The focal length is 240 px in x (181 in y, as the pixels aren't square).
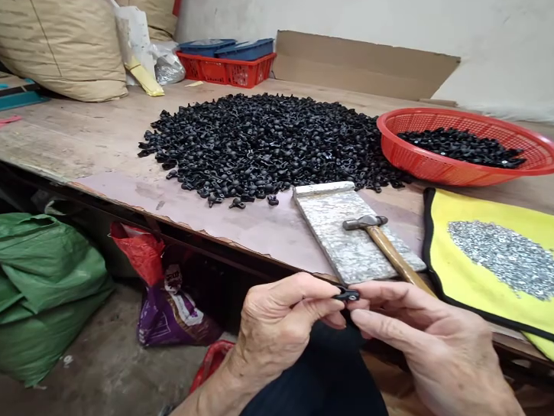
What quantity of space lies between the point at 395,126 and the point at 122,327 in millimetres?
1205

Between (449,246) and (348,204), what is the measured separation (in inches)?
6.04

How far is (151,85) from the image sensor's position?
731 millimetres

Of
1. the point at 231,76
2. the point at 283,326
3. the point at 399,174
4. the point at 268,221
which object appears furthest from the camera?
the point at 231,76

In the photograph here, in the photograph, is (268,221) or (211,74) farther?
(211,74)

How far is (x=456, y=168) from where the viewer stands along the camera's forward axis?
0.409 m

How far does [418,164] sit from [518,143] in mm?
262

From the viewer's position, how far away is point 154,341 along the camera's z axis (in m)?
0.714

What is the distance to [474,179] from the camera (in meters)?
0.425

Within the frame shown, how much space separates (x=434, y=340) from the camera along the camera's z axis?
0.175 metres

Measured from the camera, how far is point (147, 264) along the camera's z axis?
50.2cm

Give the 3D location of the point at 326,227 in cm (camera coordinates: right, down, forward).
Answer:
(7.0, 3.7, 36.3)

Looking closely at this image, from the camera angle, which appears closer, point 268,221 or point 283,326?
point 283,326

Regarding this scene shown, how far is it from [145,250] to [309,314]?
0.410 metres

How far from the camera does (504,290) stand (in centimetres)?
32.6

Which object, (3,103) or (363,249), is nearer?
(363,249)

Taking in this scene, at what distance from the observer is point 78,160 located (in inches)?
17.67

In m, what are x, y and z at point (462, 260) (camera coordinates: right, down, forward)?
(0.245, 0.092, 0.353)

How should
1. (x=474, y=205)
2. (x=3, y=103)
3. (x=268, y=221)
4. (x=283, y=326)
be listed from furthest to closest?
(x=3, y=103) → (x=474, y=205) → (x=268, y=221) → (x=283, y=326)

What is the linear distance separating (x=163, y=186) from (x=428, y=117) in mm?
618

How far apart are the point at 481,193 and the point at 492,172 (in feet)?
0.370

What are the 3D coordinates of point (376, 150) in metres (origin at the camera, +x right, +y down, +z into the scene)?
(0.212, -0.164, 0.541)

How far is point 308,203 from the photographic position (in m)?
0.397
